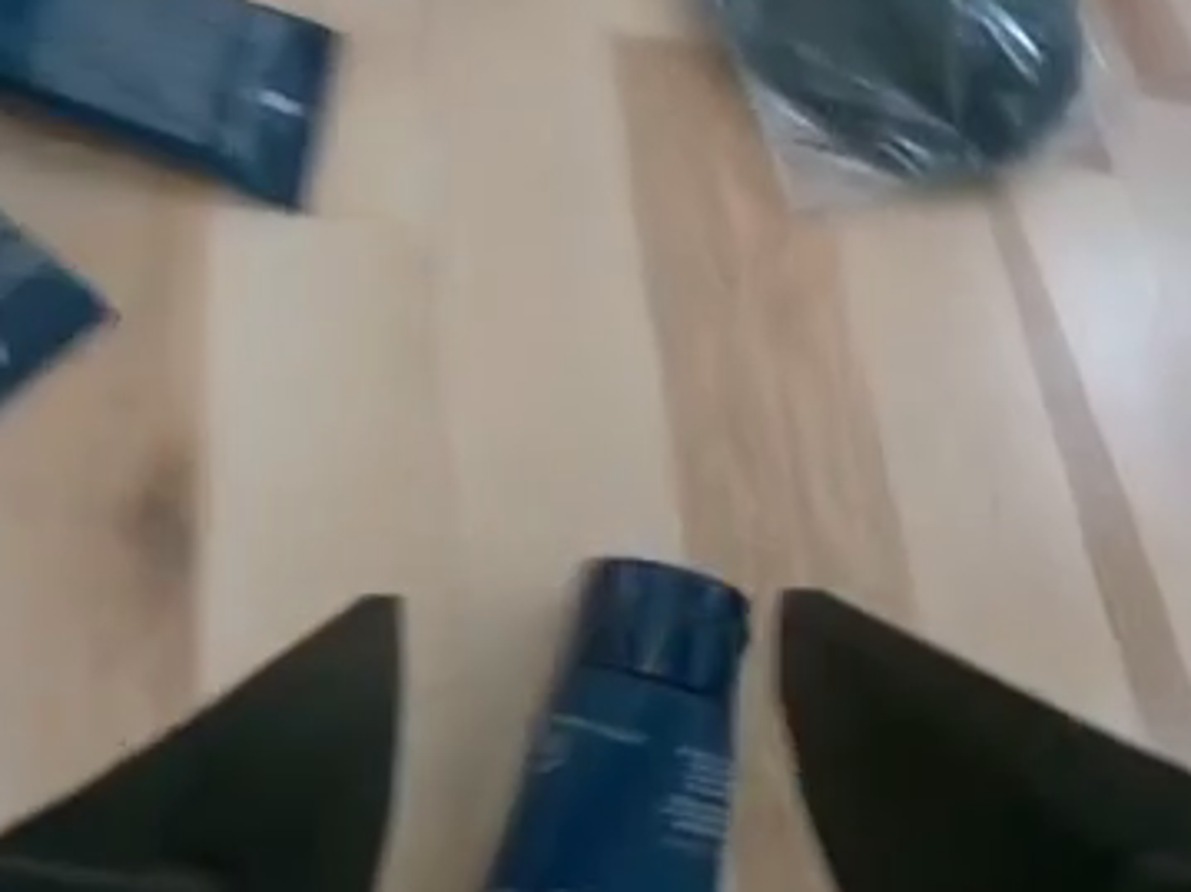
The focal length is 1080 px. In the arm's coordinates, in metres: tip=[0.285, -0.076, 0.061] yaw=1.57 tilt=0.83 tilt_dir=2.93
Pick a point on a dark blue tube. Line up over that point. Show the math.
Dark blue tube: pixel (605, 817)
Where the gripper would land: (451, 784)
Error right in the picture ≈ 0.021 m
Error up in the picture ≈ -0.008 m
Picture right, in the arm's axes = (cos(yaw), sin(yaw)) = (cos(1.57), sin(1.57)) = (0.001, 1.000)
Picture up, in the arm's axes = (-sin(yaw), cos(yaw)) = (-1.000, 0.001)
Move = error right × picture right + error up × picture up = 0.021 × (0.001, 1.000) + (-0.008) × (-1.000, 0.001) = (0.008, 0.021) m
New position = tip + move = (0.285, -0.076) + (0.008, 0.021) = (0.293, -0.055) m
Length of the move = √(0.008² + 0.021²) = 0.022 m
Lined up before the move (within 0.02 m)? 0.022 ≥ 0.02, so no
